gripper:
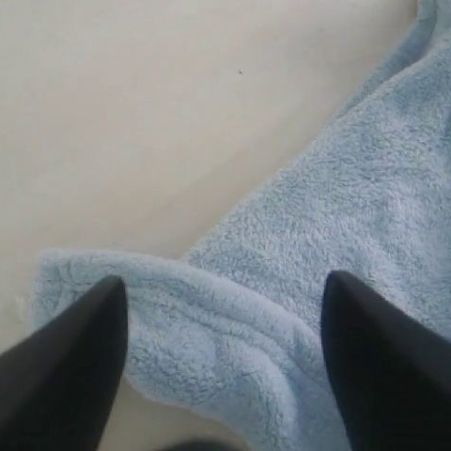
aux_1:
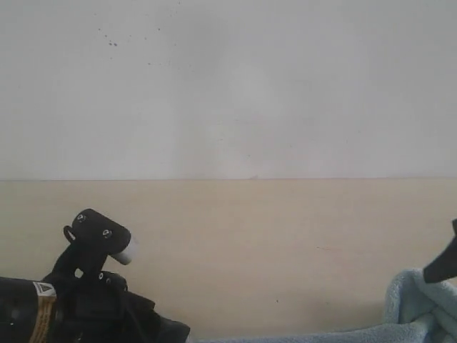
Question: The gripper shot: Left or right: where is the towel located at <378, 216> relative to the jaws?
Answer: Right

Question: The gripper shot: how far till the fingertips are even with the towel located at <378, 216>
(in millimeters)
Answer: Approximately 135 millimeters

